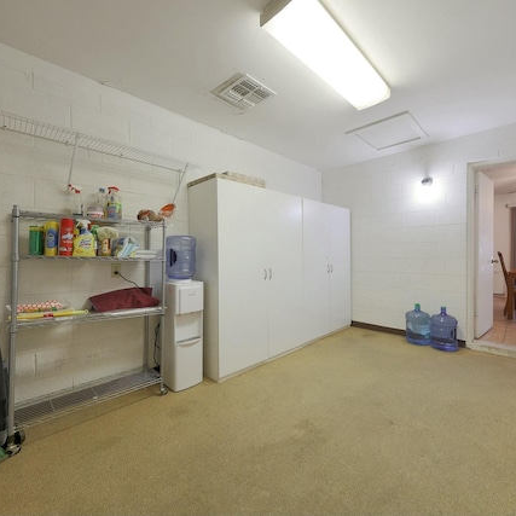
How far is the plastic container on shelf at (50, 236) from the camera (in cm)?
168.4
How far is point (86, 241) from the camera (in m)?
1.749
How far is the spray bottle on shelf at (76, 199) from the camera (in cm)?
198.9
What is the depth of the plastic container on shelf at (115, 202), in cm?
197.5
